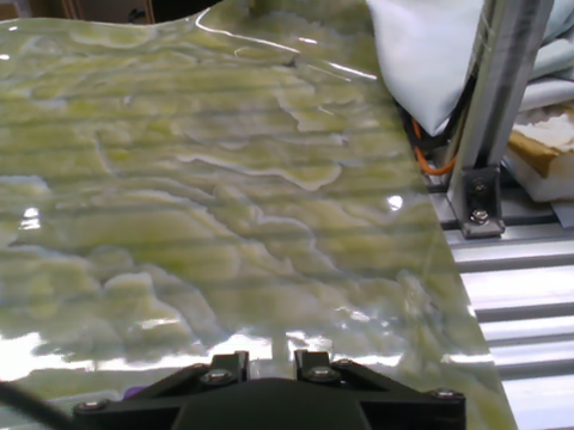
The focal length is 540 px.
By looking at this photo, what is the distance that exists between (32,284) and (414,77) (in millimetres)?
352

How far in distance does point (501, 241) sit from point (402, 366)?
0.132m

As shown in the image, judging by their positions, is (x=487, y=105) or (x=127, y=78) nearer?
(x=487, y=105)

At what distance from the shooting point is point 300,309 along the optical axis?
1.164 ft

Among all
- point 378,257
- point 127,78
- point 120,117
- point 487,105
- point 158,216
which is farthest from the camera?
point 127,78

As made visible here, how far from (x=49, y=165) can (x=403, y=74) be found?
31.9cm

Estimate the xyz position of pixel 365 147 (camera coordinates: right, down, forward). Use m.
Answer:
(0.068, -0.059, 0.471)

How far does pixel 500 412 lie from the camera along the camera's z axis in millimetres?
308

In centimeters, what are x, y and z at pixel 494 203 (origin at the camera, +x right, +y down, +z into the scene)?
(15.3, -0.8, 40.2)

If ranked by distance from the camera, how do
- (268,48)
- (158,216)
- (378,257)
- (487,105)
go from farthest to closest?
(268,48) → (158,216) → (378,257) → (487,105)

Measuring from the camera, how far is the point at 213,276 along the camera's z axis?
14.72 inches

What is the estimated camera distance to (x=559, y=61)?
0.444 metres

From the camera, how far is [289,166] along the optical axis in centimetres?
45.3

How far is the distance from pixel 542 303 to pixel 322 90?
0.935ft

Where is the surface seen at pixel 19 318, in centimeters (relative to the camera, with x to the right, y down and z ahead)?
(-17.4, 6.7, 35.2)

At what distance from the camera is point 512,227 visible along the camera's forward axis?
40.6cm

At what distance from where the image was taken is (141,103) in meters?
0.519

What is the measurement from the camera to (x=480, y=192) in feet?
1.309

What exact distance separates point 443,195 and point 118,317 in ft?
0.850

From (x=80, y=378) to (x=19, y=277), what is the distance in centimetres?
9.8

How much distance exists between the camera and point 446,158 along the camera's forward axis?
419 millimetres

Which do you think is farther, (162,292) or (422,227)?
(422,227)

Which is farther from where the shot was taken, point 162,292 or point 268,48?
point 268,48
